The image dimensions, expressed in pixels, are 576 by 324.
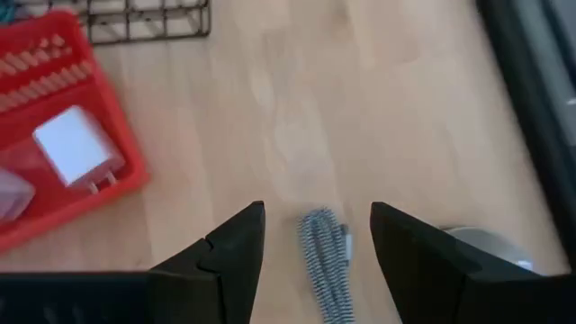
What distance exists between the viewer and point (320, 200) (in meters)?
0.217

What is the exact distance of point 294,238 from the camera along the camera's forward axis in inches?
8.37

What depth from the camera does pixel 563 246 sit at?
8.70 inches

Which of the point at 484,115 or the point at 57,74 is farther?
the point at 484,115

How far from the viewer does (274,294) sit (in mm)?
205

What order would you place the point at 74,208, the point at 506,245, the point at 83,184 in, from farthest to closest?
1. the point at 506,245
2. the point at 83,184
3. the point at 74,208

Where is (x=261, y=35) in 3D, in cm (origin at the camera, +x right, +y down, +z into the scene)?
(-2.1, -10.4, 23.6)

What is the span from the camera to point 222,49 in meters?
0.231

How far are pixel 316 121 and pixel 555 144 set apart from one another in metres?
0.183

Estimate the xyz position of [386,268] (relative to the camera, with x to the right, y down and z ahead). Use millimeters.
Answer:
(31, 33, 92)

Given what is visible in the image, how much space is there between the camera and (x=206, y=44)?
0.757 feet

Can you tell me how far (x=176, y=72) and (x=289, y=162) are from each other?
112mm

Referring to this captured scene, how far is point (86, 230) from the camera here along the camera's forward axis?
0.660 ft

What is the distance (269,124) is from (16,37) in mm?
159

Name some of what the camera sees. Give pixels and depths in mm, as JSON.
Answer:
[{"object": "plug adapter", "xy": [76, 148], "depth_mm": 184}]

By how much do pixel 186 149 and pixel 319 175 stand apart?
101 mm

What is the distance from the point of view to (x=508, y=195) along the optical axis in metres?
0.228

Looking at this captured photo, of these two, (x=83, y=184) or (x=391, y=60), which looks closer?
(x=83, y=184)
